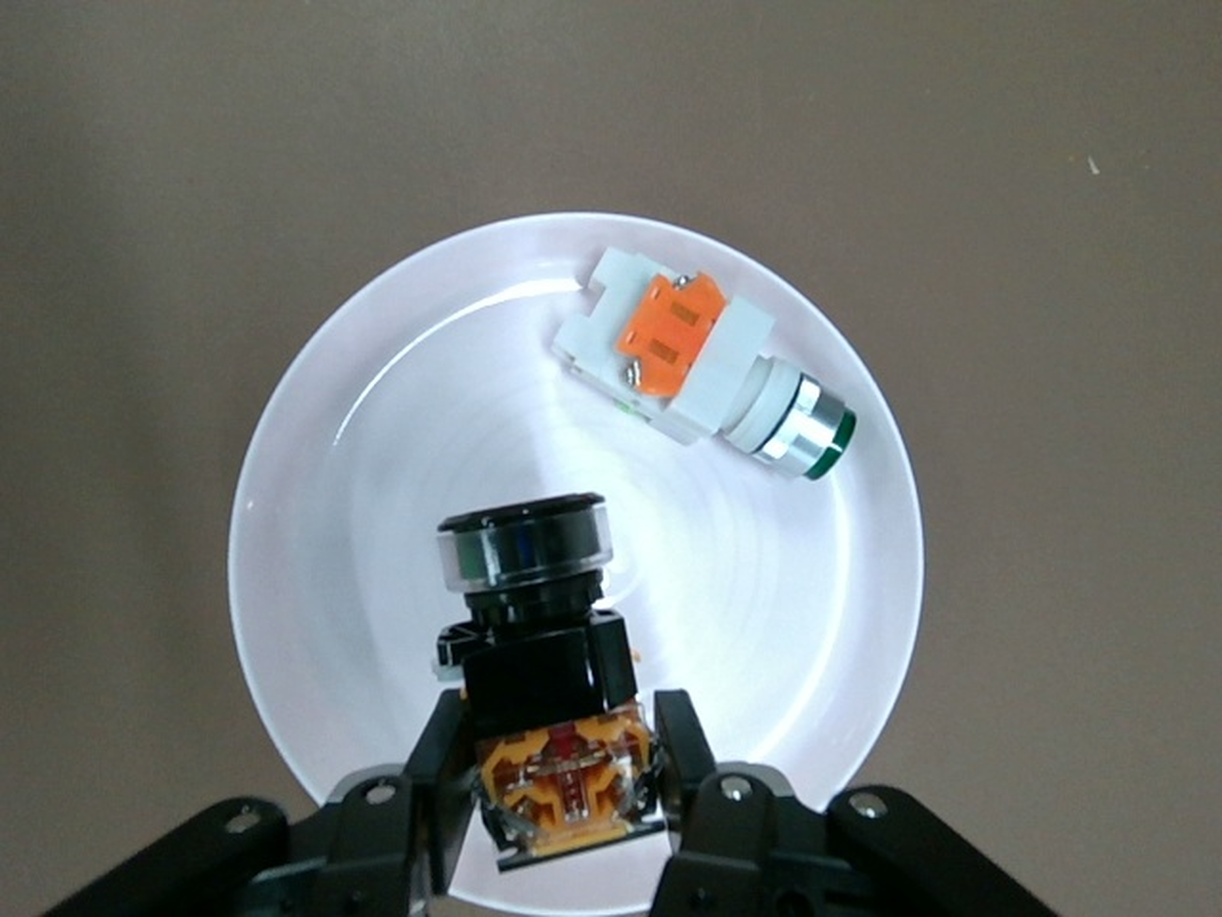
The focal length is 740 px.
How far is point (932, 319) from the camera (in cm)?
23.6
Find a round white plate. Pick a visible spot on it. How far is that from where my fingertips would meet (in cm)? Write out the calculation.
Where the fingertips would meet: at (566, 730), depth ~ 16.4 cm
Round white plate: at (766, 591), depth ~ 21.5 cm
Forward = object depth - fingertip depth = 21.5 - 16.4 = 5.1 cm
Right of the fingertips ~ 5.5 cm
Down from the fingertips ~ -2.2 cm
Distance = sqrt(forward**2 + right**2 + down**2) = sqrt(5.1**2 + 5.5**2 + (-2.2)**2) = 7.8 cm
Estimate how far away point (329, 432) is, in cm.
19.7
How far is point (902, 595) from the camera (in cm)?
21.0
